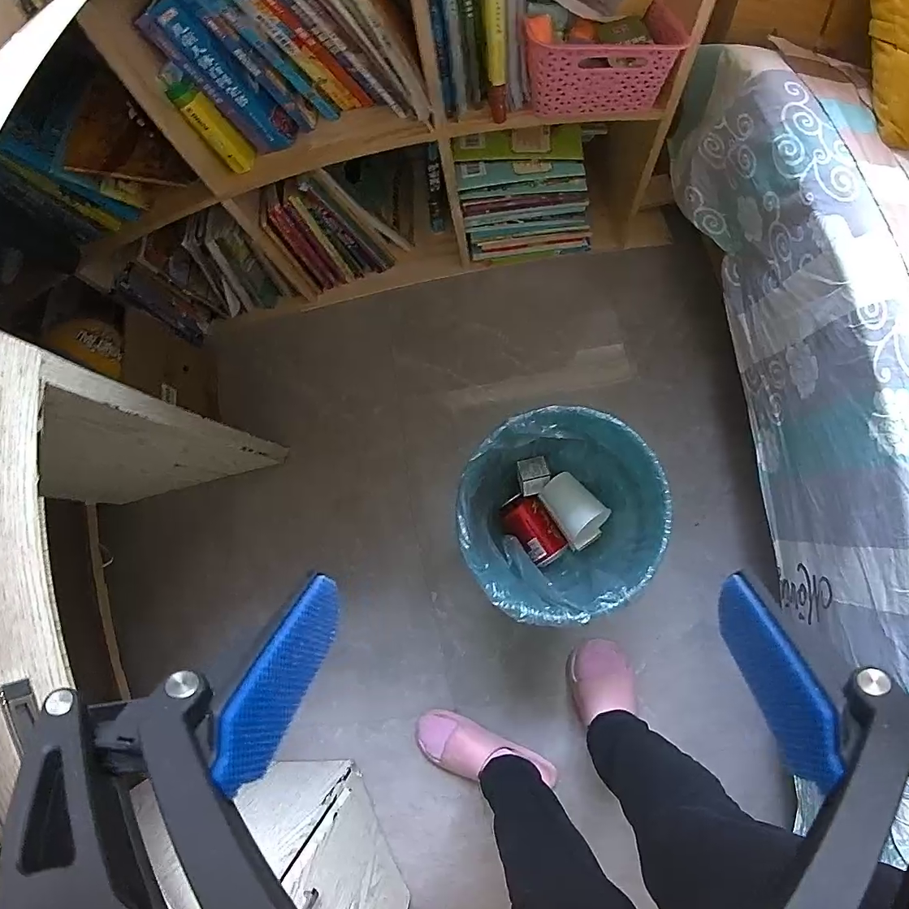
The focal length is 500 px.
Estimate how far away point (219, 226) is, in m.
0.59
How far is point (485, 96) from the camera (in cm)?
48.5
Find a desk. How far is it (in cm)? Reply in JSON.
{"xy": [121, 430], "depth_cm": 42.7}
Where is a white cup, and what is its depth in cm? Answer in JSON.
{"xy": [576, 504], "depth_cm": 71.9}
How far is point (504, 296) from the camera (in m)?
0.88
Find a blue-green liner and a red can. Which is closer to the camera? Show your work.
Blue-green liner: pixel (630, 586), depth ≈ 55.0 cm
Red can: pixel (533, 529), depth ≈ 74.0 cm
Depths: 55.0 < 74.0
Answer: blue-green liner
